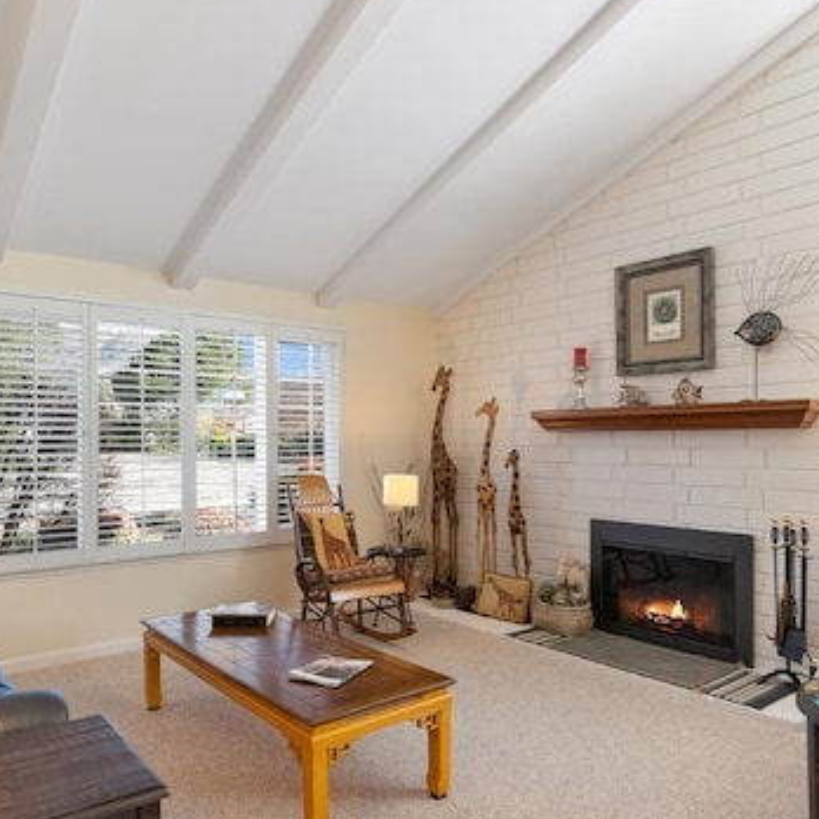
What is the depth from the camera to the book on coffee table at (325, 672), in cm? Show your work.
Edges: (288, 677), (373, 661)
True span across the view ≈ 34.3 cm
Span in the image = √((373 − 288)² + (677 − 661)²) = 86 px
Focal length ≈ 680 px
Distance from the camera = focal length × true span ÷ span in the image = 680 × 34.3 ÷ 86 = 271.2 cm
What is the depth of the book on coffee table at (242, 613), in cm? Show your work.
Edges: (208, 614), (276, 614)
True span across the view ≈ 34.1 cm
Span in the image = 276 − 208 = 68 px
Distance from the camera = focal length × true span ÷ span in the image = 680 × 34.1 ÷ 68 = 341.0 cm
